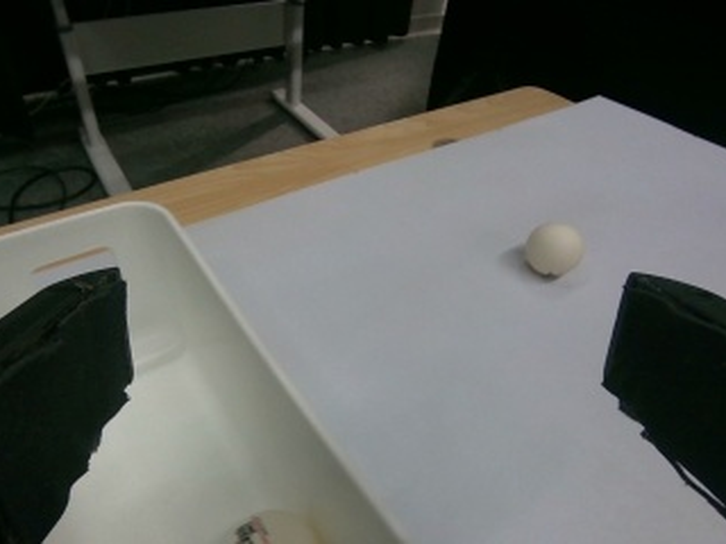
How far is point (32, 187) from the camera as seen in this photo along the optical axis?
1409 mm

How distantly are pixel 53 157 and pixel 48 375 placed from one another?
1804mm

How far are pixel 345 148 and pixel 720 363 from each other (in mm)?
496

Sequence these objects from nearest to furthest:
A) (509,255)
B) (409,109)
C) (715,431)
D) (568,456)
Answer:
(715,431) → (568,456) → (509,255) → (409,109)

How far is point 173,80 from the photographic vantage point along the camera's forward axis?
6.562ft

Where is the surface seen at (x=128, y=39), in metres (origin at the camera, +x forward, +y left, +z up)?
(1.450, 0.725, 0.719)

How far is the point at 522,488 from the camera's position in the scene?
0.840ft

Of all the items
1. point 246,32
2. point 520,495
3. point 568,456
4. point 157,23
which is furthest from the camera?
point 246,32

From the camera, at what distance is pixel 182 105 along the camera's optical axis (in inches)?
73.27

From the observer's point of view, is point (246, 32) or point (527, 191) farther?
point (246, 32)

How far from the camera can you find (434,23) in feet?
8.827

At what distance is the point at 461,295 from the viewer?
0.356 metres

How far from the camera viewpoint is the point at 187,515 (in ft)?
0.728

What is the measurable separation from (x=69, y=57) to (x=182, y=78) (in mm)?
733

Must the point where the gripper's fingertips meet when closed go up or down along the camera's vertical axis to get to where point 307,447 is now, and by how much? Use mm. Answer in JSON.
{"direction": "down", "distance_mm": 58}

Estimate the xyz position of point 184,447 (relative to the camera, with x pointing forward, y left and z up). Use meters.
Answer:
(0.244, 0.091, -0.090)

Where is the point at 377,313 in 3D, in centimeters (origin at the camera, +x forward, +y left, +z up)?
(33.2, -0.9, -2.8)

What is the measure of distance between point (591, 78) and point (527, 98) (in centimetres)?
54.8

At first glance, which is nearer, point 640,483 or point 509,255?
point 640,483

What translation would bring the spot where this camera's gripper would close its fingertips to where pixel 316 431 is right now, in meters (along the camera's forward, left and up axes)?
(0.051, 0.017, -0.047)

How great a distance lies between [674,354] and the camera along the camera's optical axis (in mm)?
73

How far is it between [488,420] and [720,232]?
321 mm

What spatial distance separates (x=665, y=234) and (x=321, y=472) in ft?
1.307

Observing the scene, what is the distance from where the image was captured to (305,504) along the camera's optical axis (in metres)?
0.211

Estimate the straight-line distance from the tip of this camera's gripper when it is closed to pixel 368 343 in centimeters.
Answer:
20.3

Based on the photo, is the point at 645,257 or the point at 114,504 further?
the point at 645,257

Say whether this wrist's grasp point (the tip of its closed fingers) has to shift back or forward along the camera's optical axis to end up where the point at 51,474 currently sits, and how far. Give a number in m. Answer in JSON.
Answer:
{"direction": "back", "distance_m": 0.048}
